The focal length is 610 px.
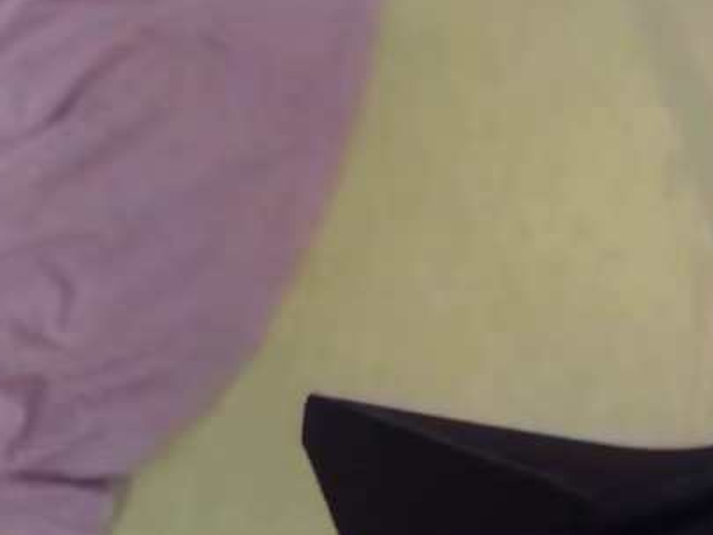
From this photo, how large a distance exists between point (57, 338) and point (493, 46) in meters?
0.272

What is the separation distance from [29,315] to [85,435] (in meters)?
0.054

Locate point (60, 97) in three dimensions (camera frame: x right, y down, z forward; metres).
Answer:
(-0.120, -0.073, 0.225)

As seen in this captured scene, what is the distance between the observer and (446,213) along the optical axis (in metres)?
0.297

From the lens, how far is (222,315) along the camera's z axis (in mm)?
246

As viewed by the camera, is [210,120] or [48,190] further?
[210,120]

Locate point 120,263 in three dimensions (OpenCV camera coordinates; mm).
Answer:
(-94, -2, 230)

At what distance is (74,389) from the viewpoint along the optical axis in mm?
218

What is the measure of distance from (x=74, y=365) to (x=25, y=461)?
46 mm

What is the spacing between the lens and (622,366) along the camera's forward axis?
13.63 inches

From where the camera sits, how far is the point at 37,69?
221mm

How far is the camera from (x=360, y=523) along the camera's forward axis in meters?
0.095

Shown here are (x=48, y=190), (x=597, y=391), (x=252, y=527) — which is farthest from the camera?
(x=597, y=391)

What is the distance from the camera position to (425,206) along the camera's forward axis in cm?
29.2

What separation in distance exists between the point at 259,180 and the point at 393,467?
0.190m

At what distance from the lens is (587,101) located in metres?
0.353

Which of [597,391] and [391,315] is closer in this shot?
[391,315]

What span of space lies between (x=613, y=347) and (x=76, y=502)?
301mm

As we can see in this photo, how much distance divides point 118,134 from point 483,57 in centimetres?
20.1

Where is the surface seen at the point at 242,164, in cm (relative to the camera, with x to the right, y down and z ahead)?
(-4.8, -4.4, 25.5)

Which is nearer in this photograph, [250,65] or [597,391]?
[250,65]

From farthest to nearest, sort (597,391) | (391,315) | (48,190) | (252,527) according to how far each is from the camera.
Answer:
(597,391) > (391,315) > (252,527) > (48,190)

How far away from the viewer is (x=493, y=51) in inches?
12.72
